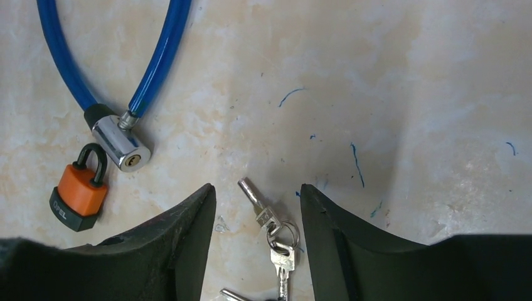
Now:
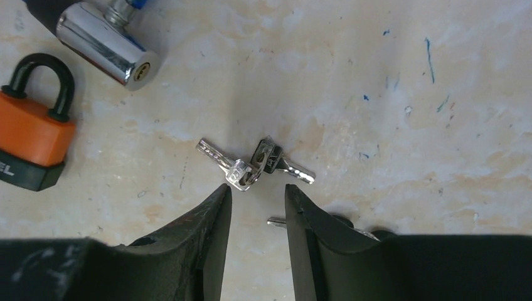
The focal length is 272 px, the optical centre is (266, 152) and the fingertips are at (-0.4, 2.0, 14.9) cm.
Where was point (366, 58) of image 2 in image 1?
[296, 158]
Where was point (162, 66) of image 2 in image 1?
[154, 154]
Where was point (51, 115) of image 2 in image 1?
[90, 182]
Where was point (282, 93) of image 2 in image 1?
[230, 182]
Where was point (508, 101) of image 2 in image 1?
[457, 215]
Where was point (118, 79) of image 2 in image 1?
[116, 164]
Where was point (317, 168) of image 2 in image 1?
[257, 251]
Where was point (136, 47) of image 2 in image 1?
[132, 144]
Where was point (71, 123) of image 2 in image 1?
[103, 188]
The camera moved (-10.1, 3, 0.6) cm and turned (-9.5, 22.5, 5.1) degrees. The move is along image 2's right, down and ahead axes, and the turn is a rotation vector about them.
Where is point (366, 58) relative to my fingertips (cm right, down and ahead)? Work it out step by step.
Same point in image 1: (296, 158)
Lens distortion: small
With the camera's turn undone = (296, 158) rotated by (9.5, -22.5, -5.1) degrees = (185, 114)
Shift in x = 185 - 366 = -181 px
Pixels from centre = 185 - 266 = -81 px
Depth = (focal length * move right - pixels from centre * move ahead) / shift = (272 * (-10.1) - (-81) * 0.6) / (-181) = (-2747.2 - (-48.6)) / (-181) = -2698.6 / (-181) = 14.9 cm
Right of the camera = (x - centre x) * depth / focal length = (366 - 266) * 14.9 / 272 = 5.5 cm
Down from the camera = (y - centre y) * depth / focal length = (58 - 152) * 14.9 / 272 = -5.1 cm
From the fingertips = (right, down, depth) - fingertips = (5.5, -5.1, 14.9) - (-0.4, 2.0, 14.9) = (5.9, -7.1, 0.0) cm
Between the fingers? no
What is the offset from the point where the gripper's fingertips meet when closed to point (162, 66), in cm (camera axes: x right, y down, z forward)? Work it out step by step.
Same point in image 1: (154, 154)
Lens distortion: small
With the camera's turn undone = (154, 154) rotated by (9.5, -22.5, -5.1) degrees = (-9, 121)
Shift in x = -9 - 162 = -171 px
Pixels from centre = -9 - 266 = -275 px
Depth = (focal length * move right - pixels from centre * move ahead) / shift = (272 * (-10.1) - (-275) * 0.6) / (-171) = (-2747.2 - (-165)) / (-171) = -2582.2 / (-171) = 15.1 cm
Right of the camera = (x - centre x) * depth / focal length = (162 - 266) * 15.1 / 272 = -5.8 cm
Down from the camera = (y - centre y) * depth / focal length = (66 - 152) * 15.1 / 272 = -4.8 cm
From the fingertips = (right, down, depth) - fingertips = (-5.8, -4.8, 15.1) - (-0.4, 2.0, 14.9) = (-5.4, -6.8, 0.2) cm
Between the fingers? no
